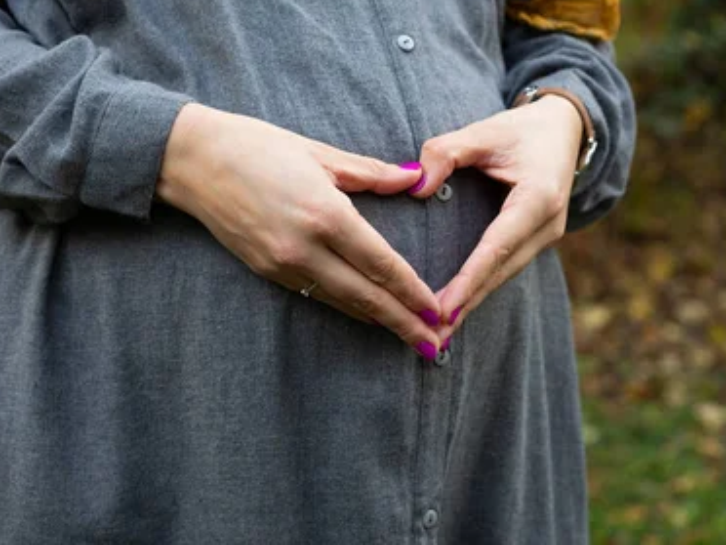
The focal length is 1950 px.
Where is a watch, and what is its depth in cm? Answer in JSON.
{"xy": [578, 106], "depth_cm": 121.7}
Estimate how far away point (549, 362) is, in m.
1.288
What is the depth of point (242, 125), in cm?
106.7
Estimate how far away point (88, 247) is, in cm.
112.8
